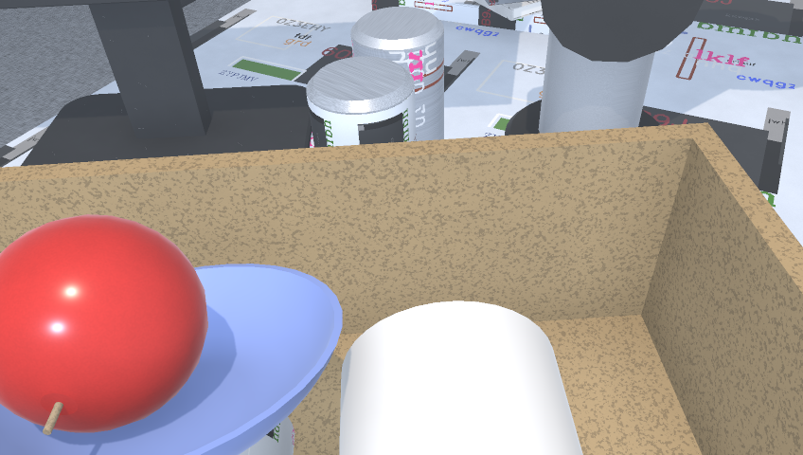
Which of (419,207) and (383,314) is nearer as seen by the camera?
(419,207)

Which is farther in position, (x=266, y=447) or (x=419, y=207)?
(x=419, y=207)

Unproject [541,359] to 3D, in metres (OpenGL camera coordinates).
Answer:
(0.051, -0.048, -0.237)

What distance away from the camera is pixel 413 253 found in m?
0.329

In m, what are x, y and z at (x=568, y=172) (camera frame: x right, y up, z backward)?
(0.077, 0.025, -0.300)

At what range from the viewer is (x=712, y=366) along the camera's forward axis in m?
0.287

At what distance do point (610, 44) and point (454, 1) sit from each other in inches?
13.66

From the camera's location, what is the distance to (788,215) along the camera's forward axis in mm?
433

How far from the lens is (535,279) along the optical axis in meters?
0.345

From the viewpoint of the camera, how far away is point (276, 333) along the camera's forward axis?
0.899ft

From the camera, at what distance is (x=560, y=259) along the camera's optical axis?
0.336 m

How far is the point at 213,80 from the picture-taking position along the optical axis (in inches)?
24.09

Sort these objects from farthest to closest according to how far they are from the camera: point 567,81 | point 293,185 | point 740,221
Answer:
1. point 567,81
2. point 293,185
3. point 740,221

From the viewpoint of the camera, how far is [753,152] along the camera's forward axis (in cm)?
48.9

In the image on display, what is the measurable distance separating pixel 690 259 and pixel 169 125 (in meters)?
0.391

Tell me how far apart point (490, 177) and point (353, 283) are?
9.3 centimetres

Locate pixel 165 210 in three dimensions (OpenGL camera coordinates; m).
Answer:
(-0.109, 0.008, -0.303)

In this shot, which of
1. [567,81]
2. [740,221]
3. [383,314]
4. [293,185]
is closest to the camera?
[740,221]

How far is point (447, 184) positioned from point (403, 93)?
0.159 ft

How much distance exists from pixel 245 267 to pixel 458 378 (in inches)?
4.84

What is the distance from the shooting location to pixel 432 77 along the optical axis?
1.217 ft

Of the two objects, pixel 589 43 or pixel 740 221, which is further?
pixel 589 43

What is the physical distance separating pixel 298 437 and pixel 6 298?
0.159 m
